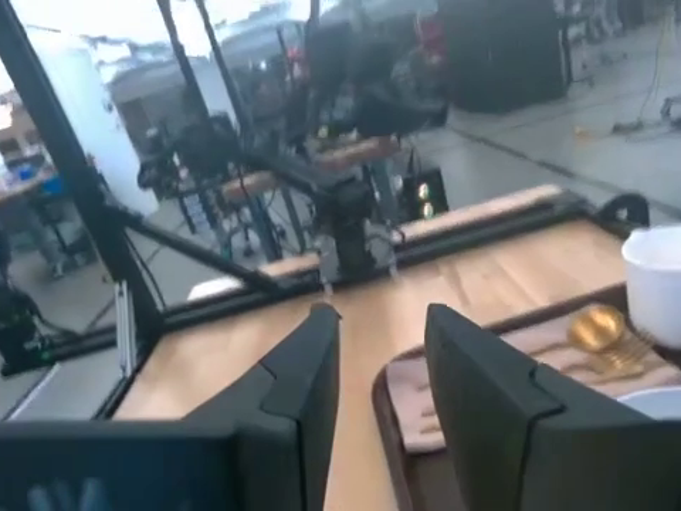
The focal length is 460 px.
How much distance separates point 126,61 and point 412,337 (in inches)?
164.76

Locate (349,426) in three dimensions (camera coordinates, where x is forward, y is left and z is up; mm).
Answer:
(442, -9, -166)

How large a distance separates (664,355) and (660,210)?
2.769 metres

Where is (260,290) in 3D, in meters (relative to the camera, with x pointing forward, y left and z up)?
(0.773, 0.135, -0.059)

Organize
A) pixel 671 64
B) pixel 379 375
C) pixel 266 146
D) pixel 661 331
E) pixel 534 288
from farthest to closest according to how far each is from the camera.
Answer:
pixel 671 64
pixel 266 146
pixel 534 288
pixel 379 375
pixel 661 331

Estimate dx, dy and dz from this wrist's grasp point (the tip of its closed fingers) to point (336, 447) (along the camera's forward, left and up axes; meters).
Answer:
(0.312, 0.014, -0.160)

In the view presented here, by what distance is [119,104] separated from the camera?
398.2 cm

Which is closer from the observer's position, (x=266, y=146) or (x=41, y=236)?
(x=266, y=146)

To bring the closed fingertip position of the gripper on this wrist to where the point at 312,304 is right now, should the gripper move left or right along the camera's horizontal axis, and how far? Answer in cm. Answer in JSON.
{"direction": "left", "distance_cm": 5.4}

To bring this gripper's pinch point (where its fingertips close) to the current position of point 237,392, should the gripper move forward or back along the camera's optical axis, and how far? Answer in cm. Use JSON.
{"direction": "back", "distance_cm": 4.5}

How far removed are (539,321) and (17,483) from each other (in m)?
0.526

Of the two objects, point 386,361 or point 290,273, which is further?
point 290,273

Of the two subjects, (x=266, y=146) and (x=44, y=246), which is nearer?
(x=266, y=146)

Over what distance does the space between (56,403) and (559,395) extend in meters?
0.757

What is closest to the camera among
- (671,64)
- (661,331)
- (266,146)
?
(661,331)

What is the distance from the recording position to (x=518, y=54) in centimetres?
467.2

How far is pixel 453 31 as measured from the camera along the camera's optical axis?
4695mm

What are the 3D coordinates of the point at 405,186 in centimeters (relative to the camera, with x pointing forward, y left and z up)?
(295.7, -41.9, 44.5)

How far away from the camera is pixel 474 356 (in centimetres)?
7.6

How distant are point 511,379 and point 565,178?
13.063ft

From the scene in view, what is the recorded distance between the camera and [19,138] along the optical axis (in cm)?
452.9

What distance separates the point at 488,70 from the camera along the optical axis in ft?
15.661

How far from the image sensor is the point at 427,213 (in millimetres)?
2946

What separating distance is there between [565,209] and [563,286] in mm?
224

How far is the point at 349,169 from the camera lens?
0.670m

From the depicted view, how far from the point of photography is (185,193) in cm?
225.2

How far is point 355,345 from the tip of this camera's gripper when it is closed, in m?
0.475
